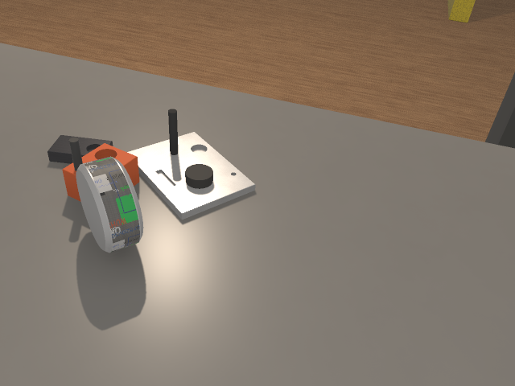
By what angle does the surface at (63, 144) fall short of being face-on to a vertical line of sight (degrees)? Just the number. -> 0
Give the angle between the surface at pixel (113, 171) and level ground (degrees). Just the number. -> 11
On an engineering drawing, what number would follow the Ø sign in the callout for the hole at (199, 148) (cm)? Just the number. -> 2.0
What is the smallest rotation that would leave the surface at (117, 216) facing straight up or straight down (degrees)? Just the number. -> 66
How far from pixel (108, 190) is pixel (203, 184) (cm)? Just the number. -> 13.8
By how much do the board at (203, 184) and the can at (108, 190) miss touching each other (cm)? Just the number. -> 5.0
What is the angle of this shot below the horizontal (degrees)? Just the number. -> 38
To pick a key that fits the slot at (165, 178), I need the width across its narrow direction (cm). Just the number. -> 0.7
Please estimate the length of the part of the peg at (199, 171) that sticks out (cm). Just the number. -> 1.2
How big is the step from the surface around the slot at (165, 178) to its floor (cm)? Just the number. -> 0.4
